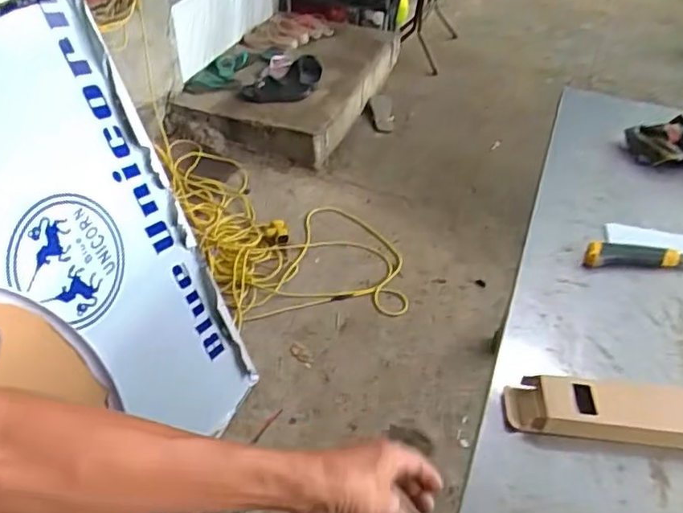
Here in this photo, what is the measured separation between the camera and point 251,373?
160.0cm

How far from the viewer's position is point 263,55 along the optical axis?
268.6 cm

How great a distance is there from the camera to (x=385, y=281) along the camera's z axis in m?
1.962

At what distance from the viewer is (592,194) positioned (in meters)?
1.194

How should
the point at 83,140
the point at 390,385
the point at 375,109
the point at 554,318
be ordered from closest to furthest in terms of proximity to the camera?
1. the point at 554,318
2. the point at 83,140
3. the point at 390,385
4. the point at 375,109

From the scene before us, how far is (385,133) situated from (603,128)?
163.3cm

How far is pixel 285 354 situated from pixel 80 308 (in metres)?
0.728

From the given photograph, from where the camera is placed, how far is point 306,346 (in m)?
1.795

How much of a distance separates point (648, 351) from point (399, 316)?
1.120m

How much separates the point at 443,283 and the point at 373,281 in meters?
0.238

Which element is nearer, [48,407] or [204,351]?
[48,407]

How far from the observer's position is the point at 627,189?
1169mm

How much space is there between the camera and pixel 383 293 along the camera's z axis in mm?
1942

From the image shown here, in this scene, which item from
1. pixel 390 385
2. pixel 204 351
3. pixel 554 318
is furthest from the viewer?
pixel 390 385

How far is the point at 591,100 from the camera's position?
127.3cm

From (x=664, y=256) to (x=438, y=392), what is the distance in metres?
0.889

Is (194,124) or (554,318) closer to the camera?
(554,318)

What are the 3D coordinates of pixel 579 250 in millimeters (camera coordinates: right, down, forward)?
(351, -9, 910)

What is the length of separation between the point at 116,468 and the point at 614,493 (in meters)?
0.498

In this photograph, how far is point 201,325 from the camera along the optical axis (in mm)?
1413

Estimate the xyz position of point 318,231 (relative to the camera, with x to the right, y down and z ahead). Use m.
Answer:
(-0.085, -0.089, 2.183)

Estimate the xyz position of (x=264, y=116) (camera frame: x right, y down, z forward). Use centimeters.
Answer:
(-30.2, -55.0, 234.7)

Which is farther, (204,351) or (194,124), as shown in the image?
(194,124)
